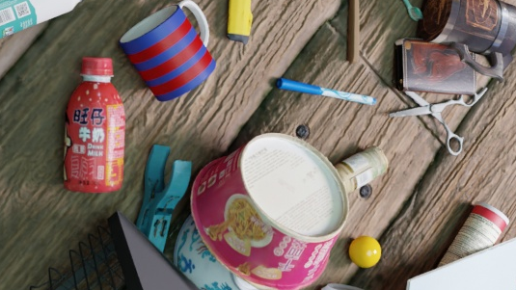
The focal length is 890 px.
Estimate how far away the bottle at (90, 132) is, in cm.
91.5
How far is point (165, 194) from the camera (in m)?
0.928
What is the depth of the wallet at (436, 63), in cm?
116.7
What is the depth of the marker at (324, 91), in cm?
109.0
